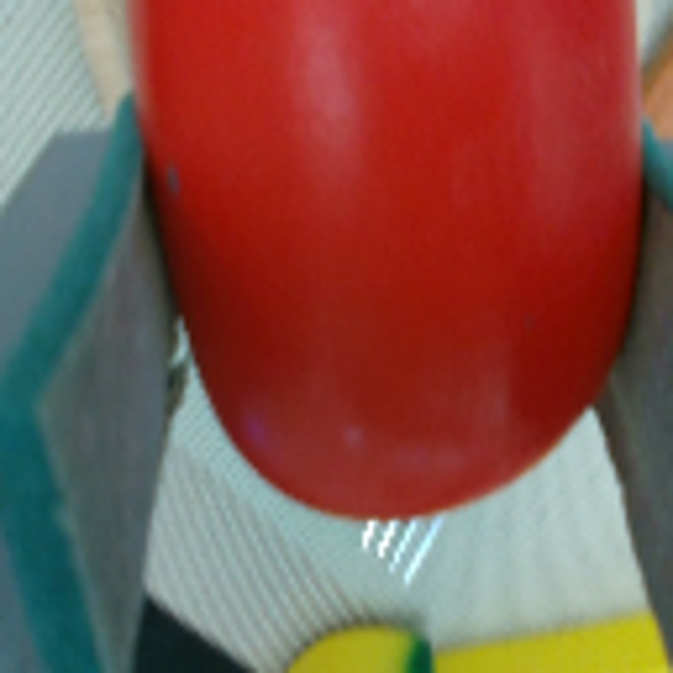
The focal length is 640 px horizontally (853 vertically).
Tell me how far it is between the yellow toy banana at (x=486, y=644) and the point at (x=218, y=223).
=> roughly 7.8 inches
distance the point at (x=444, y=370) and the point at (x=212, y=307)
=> roughly 1.0 inches
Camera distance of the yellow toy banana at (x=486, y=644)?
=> roughly 9.0 inches
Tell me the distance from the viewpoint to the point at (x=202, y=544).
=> roughly 7.8 inches
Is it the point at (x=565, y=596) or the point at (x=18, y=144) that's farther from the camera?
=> the point at (x=565, y=596)
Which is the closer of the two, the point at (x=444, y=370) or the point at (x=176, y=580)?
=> the point at (x=444, y=370)
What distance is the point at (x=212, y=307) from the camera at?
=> roughly 2.6 inches
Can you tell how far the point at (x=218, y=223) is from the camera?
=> roughly 2.4 inches
